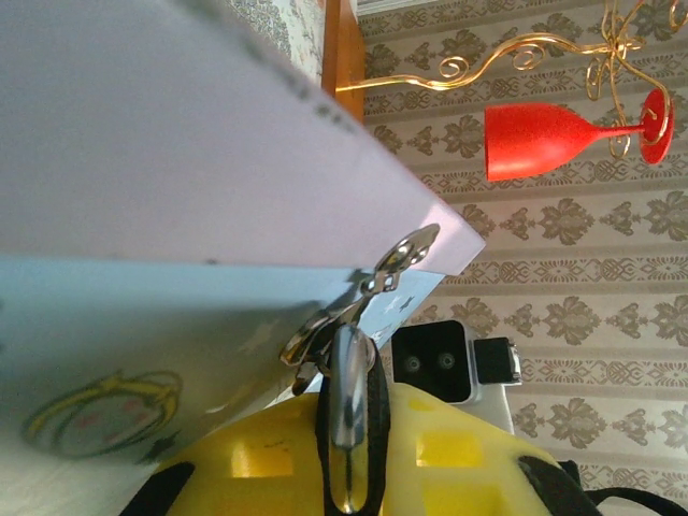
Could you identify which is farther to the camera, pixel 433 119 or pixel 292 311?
pixel 433 119

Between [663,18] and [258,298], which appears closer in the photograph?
[258,298]

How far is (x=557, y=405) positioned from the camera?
0.579 meters

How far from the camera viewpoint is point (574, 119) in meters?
0.434

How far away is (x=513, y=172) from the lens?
457mm

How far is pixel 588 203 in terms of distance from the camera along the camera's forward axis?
0.587 metres

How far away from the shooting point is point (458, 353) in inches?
8.39

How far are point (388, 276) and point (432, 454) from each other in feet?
0.118

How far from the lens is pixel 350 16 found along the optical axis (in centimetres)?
54.1

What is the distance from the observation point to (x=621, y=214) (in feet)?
1.883

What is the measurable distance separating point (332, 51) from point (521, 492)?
1.669 feet

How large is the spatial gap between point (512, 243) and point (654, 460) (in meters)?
0.335

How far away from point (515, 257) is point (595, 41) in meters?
0.339

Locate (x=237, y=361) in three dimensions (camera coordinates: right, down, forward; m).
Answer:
(-0.019, 0.018, 0.072)

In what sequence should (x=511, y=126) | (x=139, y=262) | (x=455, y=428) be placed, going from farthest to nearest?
(x=511, y=126) > (x=455, y=428) > (x=139, y=262)

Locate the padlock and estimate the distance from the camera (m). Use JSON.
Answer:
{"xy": [346, 431], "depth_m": 0.068}

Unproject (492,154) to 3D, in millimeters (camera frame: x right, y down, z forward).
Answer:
(155, -112, 446)

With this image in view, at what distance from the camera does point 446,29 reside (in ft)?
2.213
